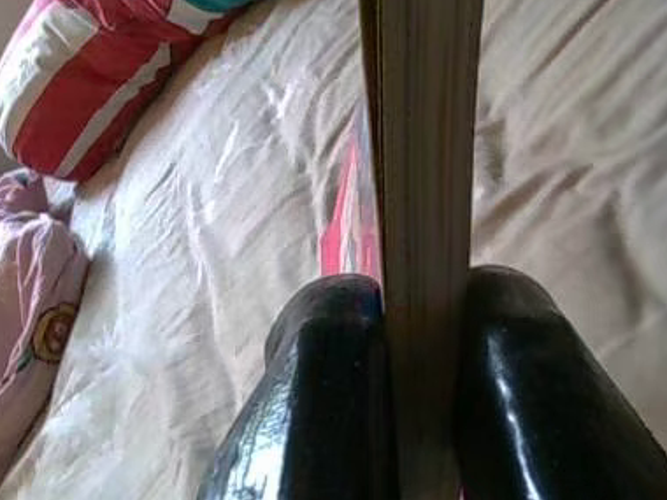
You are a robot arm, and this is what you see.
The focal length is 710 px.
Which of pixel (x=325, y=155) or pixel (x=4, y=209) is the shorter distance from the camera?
pixel (x=325, y=155)
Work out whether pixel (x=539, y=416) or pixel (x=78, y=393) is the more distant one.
pixel (x=78, y=393)
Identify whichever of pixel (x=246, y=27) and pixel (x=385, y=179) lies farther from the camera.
pixel (x=246, y=27)
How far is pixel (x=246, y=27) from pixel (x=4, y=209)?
about 544 millimetres
